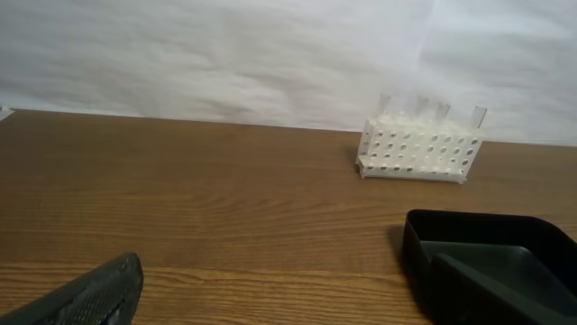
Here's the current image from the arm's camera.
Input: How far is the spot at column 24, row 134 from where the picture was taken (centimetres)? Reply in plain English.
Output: The spot at column 24, row 134 sits about 51.2 cm away.
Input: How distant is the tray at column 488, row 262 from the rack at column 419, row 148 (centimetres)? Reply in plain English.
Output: I get 18.0 cm.
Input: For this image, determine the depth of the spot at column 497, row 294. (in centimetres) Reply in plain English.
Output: Close to 6.9 cm.
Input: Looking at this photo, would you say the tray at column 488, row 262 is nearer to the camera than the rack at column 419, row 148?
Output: Yes
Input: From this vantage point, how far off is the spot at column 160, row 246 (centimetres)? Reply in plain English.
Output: Approximately 32.1 cm.
